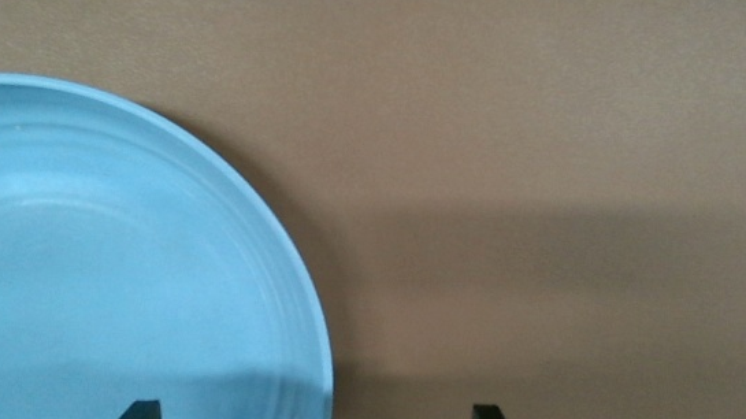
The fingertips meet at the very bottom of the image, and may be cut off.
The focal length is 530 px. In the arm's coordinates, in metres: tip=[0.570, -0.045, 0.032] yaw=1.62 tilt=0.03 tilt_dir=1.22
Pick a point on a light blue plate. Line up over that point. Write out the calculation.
Light blue plate: pixel (101, 269)
Where the gripper would land: (323, 396)
Offset right in the image ~ -0.078 m
Offset up in the image ~ 0.042 m
Image right, in the arm's axes = (cos(yaw), sin(yaw)) = (cos(1.62), sin(1.62)) = (-0.049, 0.999)
Image up, in the arm's axes = (-sin(yaw), cos(yaw)) = (-0.999, -0.049)
Move = offset right * image right + offset up * image up = -0.078 * (-0.049, 0.999) + 0.042 * (-0.999, -0.049) = (-0.038, -0.080) m
Target = tip + move = (0.570, -0.045) + (-0.038, -0.080) = (0.532, -0.125) m
Length of the move = sqrt((-0.038)**2 + (-0.080)**2) = 0.089 m
Already lined up (within 0.02 m)? 0.089 >= 0.02, so no
